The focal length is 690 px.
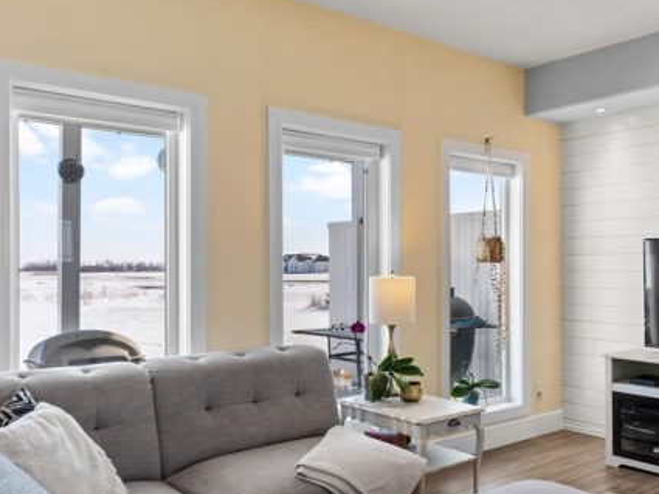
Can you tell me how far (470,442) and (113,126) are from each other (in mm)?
2820

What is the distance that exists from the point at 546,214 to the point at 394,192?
4.79ft

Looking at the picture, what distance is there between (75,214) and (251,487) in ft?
5.09

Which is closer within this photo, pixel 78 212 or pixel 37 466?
pixel 37 466

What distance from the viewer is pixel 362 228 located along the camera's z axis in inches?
164

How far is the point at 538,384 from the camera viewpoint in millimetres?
4836

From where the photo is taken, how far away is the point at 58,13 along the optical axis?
317 centimetres

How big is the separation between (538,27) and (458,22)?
1.60ft

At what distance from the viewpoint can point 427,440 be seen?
10.2 feet

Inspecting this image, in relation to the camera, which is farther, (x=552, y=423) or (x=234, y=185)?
(x=552, y=423)

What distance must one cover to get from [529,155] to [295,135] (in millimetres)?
1895

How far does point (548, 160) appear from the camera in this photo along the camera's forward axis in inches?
196

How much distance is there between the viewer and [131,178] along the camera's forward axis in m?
3.47

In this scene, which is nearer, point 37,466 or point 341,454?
point 37,466

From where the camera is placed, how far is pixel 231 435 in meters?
2.94

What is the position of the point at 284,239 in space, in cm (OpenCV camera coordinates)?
(-22, -4, 385)

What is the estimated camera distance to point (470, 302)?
4.72 m

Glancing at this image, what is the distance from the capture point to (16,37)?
309 centimetres

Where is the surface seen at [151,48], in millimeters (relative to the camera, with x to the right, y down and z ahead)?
(-780, -896, 3380)

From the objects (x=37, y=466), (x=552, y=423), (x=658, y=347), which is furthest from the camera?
(x=552, y=423)

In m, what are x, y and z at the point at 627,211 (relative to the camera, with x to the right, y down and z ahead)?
(2.07, -0.26, 4.54)

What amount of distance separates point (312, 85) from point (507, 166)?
5.56 feet

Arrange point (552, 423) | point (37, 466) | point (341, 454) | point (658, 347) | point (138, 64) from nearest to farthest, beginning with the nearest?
point (37, 466), point (341, 454), point (138, 64), point (658, 347), point (552, 423)
